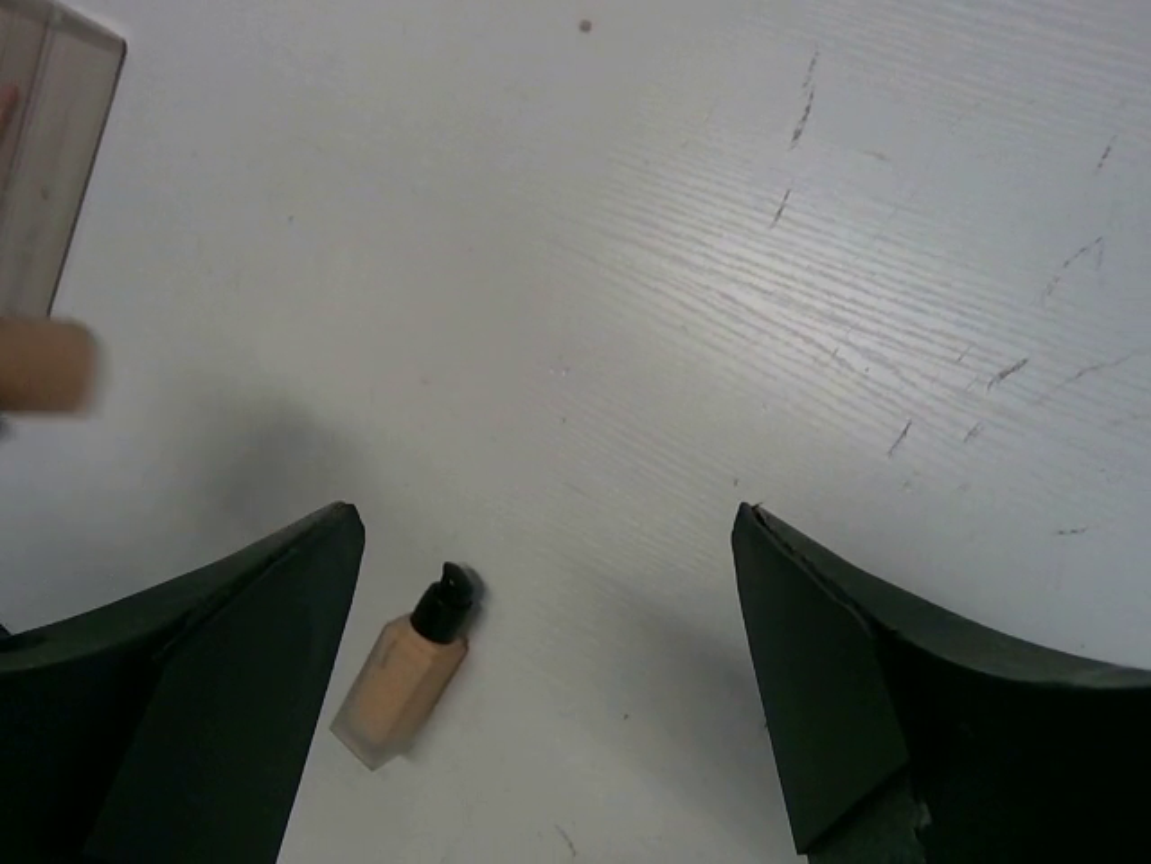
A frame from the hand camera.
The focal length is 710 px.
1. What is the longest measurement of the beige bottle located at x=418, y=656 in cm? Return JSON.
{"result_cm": 10.0}
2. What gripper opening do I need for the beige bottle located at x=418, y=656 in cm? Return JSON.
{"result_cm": 3.7}
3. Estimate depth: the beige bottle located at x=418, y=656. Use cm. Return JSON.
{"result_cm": 31.7}
